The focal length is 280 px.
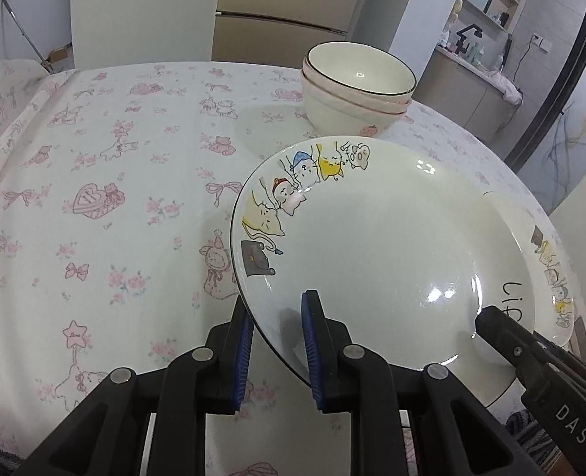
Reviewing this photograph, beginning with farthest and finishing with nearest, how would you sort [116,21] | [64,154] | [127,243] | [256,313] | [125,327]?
[116,21] > [64,154] > [127,243] > [125,327] > [256,313]

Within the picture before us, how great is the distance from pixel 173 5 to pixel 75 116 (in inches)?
53.38

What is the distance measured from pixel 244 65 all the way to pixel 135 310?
39.8 cm

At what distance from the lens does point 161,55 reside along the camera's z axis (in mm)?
1186

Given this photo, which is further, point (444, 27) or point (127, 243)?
point (444, 27)

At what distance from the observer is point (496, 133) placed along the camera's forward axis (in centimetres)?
147.5

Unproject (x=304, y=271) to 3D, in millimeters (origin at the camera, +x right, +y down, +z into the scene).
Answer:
(6, 19, 156)

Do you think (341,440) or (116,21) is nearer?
(341,440)

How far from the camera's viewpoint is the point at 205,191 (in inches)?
7.86

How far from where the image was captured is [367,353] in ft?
0.254

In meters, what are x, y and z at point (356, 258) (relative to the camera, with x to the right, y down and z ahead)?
(0.041, 0.013, 0.176)

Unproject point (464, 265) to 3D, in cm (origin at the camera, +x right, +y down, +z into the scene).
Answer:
(13.0, 2.2, 18.0)

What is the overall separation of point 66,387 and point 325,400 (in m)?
0.140

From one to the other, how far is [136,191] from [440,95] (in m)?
1.548

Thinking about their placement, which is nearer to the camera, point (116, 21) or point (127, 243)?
point (127, 243)

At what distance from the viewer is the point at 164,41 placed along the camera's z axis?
1125 millimetres

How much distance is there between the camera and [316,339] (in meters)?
0.086

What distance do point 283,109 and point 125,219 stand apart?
0.223 metres

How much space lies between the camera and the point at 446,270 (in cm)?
17.9

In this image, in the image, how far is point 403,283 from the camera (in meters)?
0.173

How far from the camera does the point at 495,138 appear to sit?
59.97 inches

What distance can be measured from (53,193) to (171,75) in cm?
24.4

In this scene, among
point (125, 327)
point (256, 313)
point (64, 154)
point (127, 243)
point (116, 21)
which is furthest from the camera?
point (116, 21)
